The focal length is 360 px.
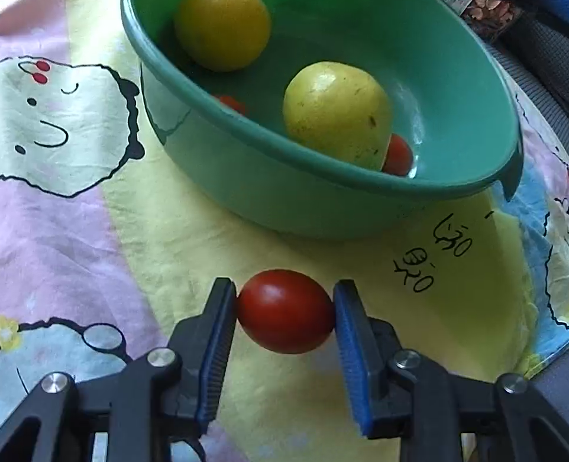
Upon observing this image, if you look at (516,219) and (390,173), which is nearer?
(390,173)

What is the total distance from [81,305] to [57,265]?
0.64 inches

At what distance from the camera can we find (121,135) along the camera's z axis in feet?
0.54

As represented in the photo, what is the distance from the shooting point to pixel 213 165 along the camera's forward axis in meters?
0.12

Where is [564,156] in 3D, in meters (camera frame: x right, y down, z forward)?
(0.360, -0.087, 0.357)

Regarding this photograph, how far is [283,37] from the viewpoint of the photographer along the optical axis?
0.22 metres

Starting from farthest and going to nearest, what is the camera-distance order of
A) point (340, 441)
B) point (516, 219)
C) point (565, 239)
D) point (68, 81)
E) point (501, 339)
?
point (565, 239) → point (516, 219) → point (501, 339) → point (68, 81) → point (340, 441)

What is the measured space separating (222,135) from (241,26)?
0.343 feet

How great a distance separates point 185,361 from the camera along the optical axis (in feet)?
0.26

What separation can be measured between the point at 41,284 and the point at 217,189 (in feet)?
0.25

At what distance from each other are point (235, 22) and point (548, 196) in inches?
12.05

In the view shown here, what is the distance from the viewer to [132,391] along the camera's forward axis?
66 millimetres

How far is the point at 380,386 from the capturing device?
0.240 feet

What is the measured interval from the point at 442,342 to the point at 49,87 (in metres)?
0.24

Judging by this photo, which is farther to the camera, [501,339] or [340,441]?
[501,339]

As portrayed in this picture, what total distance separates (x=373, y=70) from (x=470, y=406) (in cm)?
22.5

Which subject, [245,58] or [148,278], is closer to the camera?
[148,278]

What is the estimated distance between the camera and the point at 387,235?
18.6 centimetres

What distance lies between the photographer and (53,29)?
167 mm

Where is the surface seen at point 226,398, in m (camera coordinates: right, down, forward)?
(-0.022, 0.064, 0.127)

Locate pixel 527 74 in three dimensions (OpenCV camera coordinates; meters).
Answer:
(0.389, -0.239, 0.442)

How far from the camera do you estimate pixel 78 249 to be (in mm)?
120

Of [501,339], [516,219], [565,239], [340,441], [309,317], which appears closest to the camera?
[309,317]
